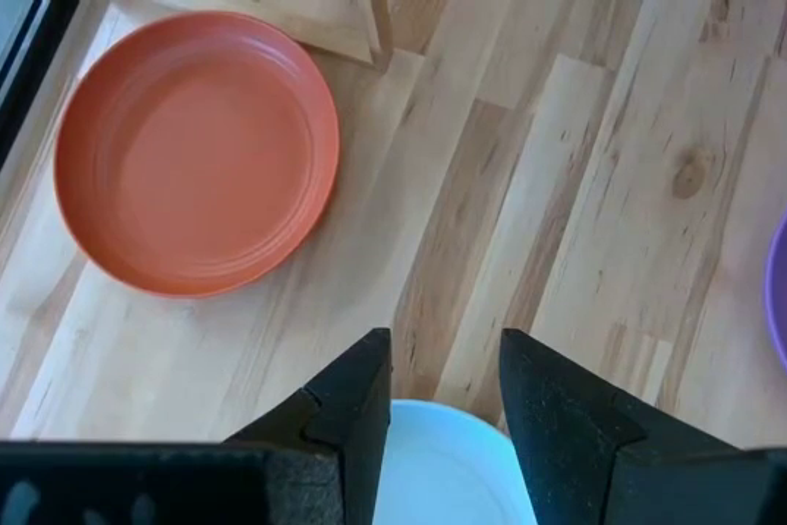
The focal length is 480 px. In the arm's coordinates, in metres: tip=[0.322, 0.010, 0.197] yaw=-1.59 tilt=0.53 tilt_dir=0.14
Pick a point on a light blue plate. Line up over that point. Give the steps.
Light blue plate: pixel (452, 484)
Going straight down, the gripper lands at: (452, 352)
Error right in the image ≈ -0.001 m
Error up in the image ≈ -0.083 m
Image right, in the arm's axes = (cos(yaw), sin(yaw)) = (cos(-1.59), sin(-1.59)) = (-0.019, -1.000)
Image up, in the arm's axes = (-sin(yaw), cos(yaw)) = (1.000, -0.019)
Move = error right · image right + error up · image up = -0.001 · (-0.019, -1.000) + (-0.083) · (1.000, -0.019) = (-0.083, 0.003) m
Goal = tip + move = (0.322, 0.010) + (-0.083, 0.003) = (0.239, 0.013) m
Length of the move = √((-0.083)² + 0.003²) = 0.083 m
Already lined up (within 0.02 m)? 0.083 ≥ 0.02, so no
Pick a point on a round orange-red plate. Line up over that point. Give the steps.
Round orange-red plate: pixel (197, 147)
Going straight down, the gripper lands at: (452, 352)
Error right in the image ≈ -0.180 m
Error up in the image ≈ 0.145 m
Image right, in the arm's axes = (cos(yaw), sin(yaw)) = (cos(-1.59), sin(-1.59)) = (-0.019, -1.000)
Image up, in the arm's axes = (-sin(yaw), cos(yaw)) = (1.000, -0.019)
Move = error right · image right + error up · image up = -0.180 · (-0.019, -1.000) + 0.145 · (1.000, -0.019) = (0.148, 0.177) m
Goal = tip + move = (0.322, 0.010) + (0.148, 0.177) = (0.470, 0.187) m
Length of the move = √(0.148² + 0.177²) = 0.231 m
Already lined up (within 0.02 m)? 0.231 ≥ 0.02, so no
